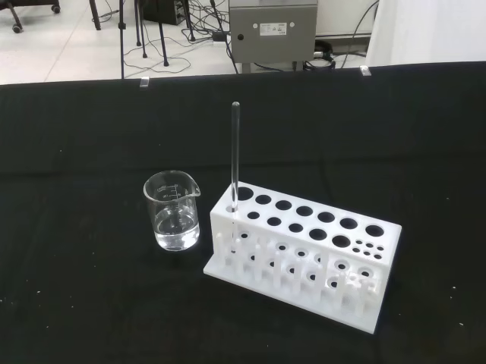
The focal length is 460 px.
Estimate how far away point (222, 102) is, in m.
0.975
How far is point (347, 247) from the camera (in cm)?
54.2
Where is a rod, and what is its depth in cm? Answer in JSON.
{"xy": [235, 108], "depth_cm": 49.1}
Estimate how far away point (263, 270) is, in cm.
61.7
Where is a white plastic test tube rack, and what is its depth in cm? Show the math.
Location: (320, 258)
Opposite edges: (212, 231), (387, 279)
Apparent size = √((387 - 212)² + (279 - 231)²) = 181 px
Physical size ≈ 22.7 cm
Distance from the camera = focal length · physical size / apparent size = 460 · 22.7 / 181 = 57.7 cm
